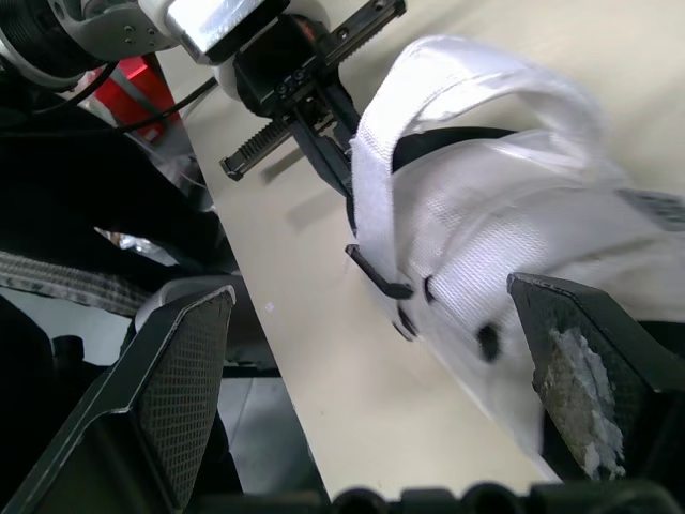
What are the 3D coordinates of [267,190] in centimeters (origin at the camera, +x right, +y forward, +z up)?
(-4.8, 26.2, 4.4)

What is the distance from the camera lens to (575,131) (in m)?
0.131

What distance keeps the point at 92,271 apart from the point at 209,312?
33.13 inches

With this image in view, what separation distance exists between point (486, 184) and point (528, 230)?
1.22 inches

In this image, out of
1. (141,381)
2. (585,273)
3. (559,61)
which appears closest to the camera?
(141,381)

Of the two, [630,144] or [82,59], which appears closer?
[630,144]

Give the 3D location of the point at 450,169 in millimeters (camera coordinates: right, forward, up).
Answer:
(40, 153, 34)

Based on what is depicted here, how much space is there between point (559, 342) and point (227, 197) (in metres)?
0.233

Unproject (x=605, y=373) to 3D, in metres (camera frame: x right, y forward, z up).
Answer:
(0.043, 0.067, -0.019)

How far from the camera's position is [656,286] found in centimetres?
9.3

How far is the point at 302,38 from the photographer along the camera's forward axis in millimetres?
174

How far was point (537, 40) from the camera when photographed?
209 mm

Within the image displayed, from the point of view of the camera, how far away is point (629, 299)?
0.304 feet

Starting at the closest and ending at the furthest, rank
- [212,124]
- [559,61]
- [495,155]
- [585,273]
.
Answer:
[585,273], [495,155], [559,61], [212,124]

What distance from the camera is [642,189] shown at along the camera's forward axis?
0.533 ft

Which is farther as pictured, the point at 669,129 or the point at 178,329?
the point at 669,129

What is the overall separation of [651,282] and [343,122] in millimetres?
138

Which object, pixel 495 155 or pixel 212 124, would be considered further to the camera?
pixel 212 124

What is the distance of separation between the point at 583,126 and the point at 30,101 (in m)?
0.327

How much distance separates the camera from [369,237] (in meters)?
0.142

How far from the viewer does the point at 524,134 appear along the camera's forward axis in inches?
5.84

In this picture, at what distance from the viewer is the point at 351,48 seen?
0.181 meters

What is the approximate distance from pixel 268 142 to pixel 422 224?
11.3 centimetres
